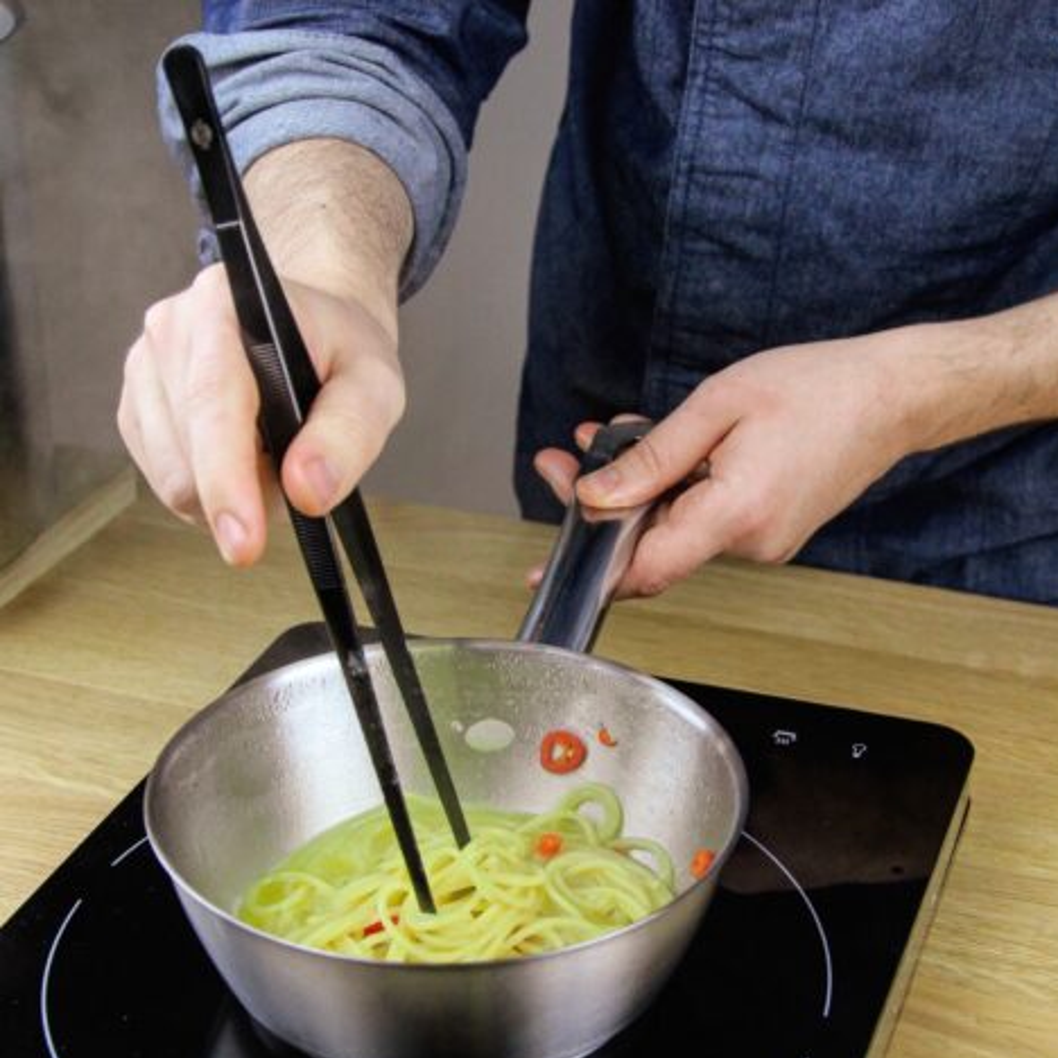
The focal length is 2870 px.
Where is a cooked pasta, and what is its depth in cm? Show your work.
Pixel: (469, 885)
Edges: (238, 907), (668, 862)
Apparent size = sqrt((668 - 238)^2 + (907 - 862)^2) = 432 px
Actual size: about 14.7 cm
Distance from the camera = focal length * actual size / apparent size = 2870 * 14.7 / 432 = 97.7 cm
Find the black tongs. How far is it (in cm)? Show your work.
Pixel: (279, 435)
Edges: (177, 48), (428, 909)
Apparent size = sqrt((428 - 177)^2 + (909 - 48)^2) = 897 px
Actual size: about 27.0 cm
Distance from the camera = focal length * actual size / apparent size = 2870 * 27.0 / 897 = 86.4 cm
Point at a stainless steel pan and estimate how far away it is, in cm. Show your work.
Pixel: (326, 783)
Edges: (200, 937), (710, 720)
Apparent size = sqrt((710 - 200)^2 + (937 - 720)^2) = 554 px
Actual size: about 18.7 cm
Distance from the camera = focal length * actual size / apparent size = 2870 * 18.7 / 554 = 96.9 cm
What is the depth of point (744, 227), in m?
1.262
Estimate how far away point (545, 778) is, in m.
1.034
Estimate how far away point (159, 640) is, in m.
1.165
